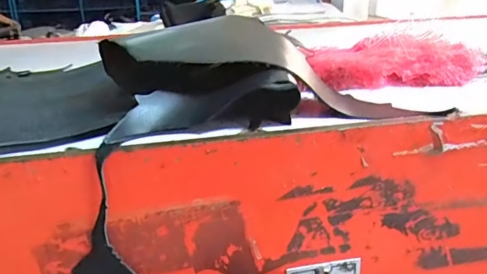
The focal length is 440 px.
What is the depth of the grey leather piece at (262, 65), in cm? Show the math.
Opposite edges: (103, 141), (454, 111)
Real span ≈ 27.8 cm
Apparent span = sqrt((454 - 103)^2 + (141 - 111)^2) = 352 px
Distance = focal length * real span / apparent span = 440 * 27.8 / 352 = 34.8 cm
